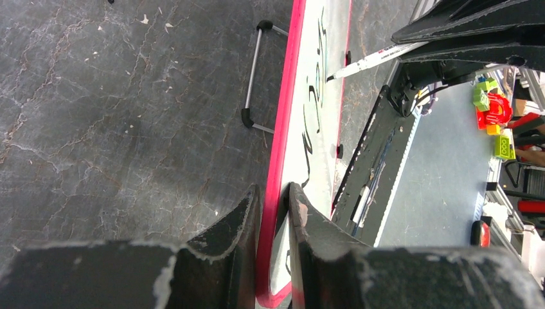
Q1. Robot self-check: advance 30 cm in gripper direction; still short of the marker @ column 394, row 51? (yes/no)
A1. No.

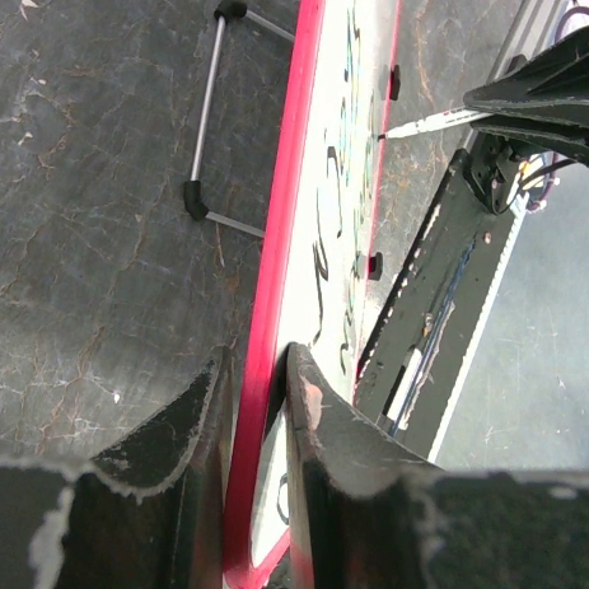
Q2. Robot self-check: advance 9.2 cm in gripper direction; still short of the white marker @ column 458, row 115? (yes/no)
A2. Yes.

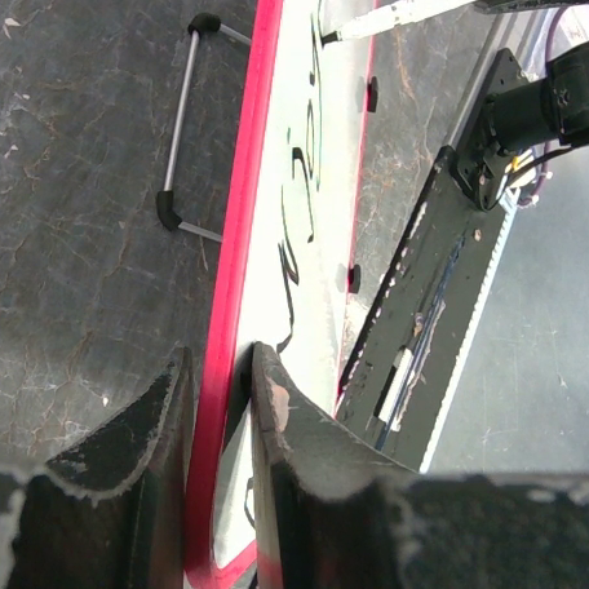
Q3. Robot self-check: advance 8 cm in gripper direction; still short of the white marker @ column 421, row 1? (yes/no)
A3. Yes.

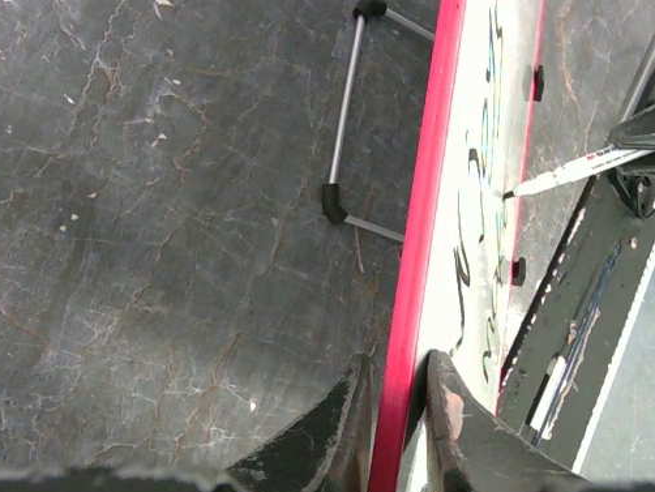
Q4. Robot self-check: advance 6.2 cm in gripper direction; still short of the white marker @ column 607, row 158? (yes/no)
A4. Yes.

